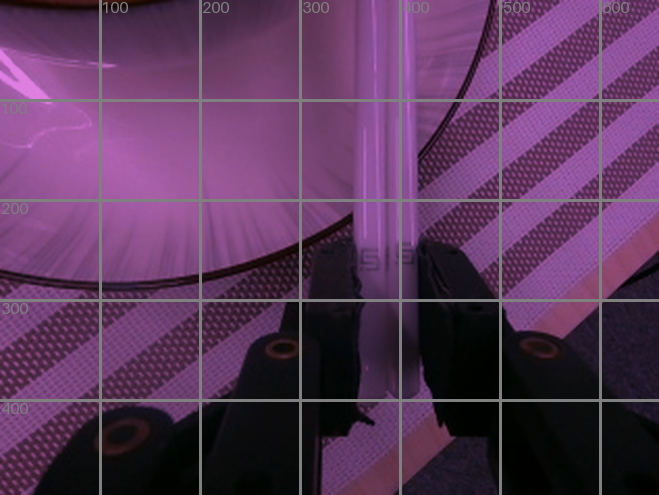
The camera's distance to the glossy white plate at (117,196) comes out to 0.118 m.
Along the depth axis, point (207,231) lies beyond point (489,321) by 0.043 m.
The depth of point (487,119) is 0.148 m.
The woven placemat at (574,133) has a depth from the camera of 0.154 m.
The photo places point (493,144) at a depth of 0.148 m.
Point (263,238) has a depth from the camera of 0.109 m.
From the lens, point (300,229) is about 0.108 m away.
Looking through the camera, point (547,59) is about 0.152 m away.
